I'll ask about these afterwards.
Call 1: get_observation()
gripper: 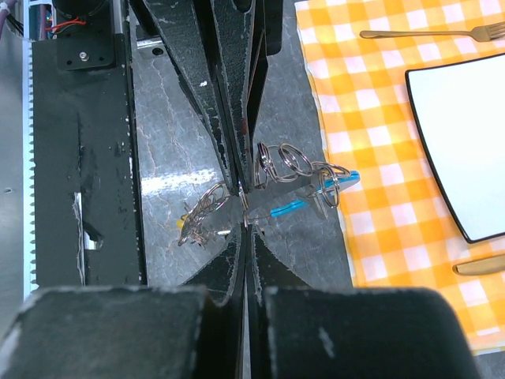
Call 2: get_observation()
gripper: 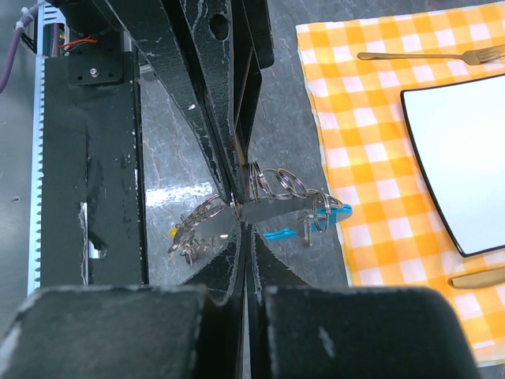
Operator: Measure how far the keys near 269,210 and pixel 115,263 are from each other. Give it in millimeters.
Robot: 252
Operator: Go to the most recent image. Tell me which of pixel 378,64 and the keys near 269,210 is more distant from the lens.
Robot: pixel 378,64
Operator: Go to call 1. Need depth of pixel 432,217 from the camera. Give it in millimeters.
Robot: 357
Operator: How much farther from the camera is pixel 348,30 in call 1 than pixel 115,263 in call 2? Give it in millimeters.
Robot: 55
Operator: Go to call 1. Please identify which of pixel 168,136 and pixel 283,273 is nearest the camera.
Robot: pixel 283,273
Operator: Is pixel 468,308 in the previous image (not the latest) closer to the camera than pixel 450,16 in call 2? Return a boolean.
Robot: true
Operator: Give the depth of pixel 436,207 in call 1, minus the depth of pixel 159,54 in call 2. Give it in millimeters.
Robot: 236
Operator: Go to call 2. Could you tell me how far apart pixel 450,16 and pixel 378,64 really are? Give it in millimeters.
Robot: 141
